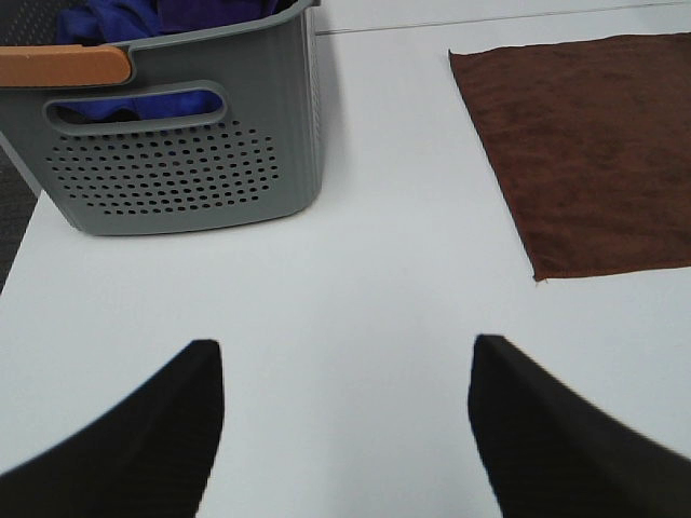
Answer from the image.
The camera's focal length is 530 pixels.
How much distance separates the camera from point <314, 364>?
(A) 39.0 cm
(B) 69.0 cm
Answer: A
How much distance separates the camera from point <556, 442>?
(A) 7.9 cm
(B) 4.7 cm
Answer: A
How much distance separates the camera from point <23, 65>?
(A) 50.1 cm
(B) 33.8 cm
Answer: B
How much distance separates the camera from point <222, 171>?
(A) 42.4 cm
(B) 89.7 cm
Answer: A
How much distance separates the camera from point <511, 246>?
(A) 45.0 cm
(B) 81.6 cm
Answer: A
How much distance separates the camera from point <438, 60>?
(A) 97.4 cm
(B) 26.8 cm
(C) 41.2 cm
(D) 63.3 cm
Answer: D
Tell me the distance from the viewpoint to point <366, 482>.
(A) 19.6 cm
(B) 57.4 cm
(C) 33.6 cm
(D) 98.3 cm
Answer: C
How far apart, point to point, are point <511, 246> and point <222, 171>?
(A) 43.5 cm
(B) 24.6 cm
Answer: B
